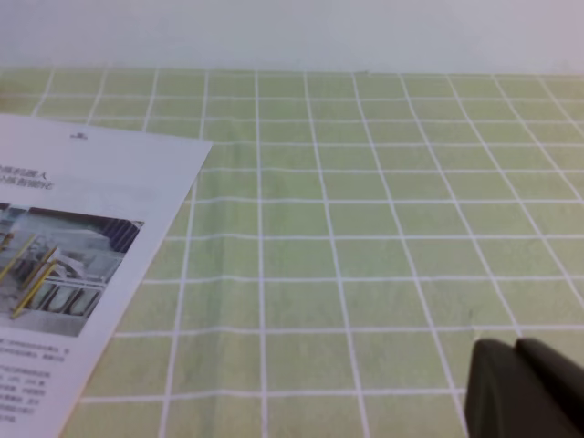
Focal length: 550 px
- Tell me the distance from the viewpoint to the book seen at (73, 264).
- 34 centimetres.
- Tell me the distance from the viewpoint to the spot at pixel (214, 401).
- 27 centimetres.
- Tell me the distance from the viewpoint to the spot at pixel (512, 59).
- 57 centimetres.
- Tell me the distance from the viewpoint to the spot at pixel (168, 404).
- 27 centimetres.
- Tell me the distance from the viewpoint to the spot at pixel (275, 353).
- 30 centimetres.
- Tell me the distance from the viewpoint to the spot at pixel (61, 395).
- 27 centimetres.
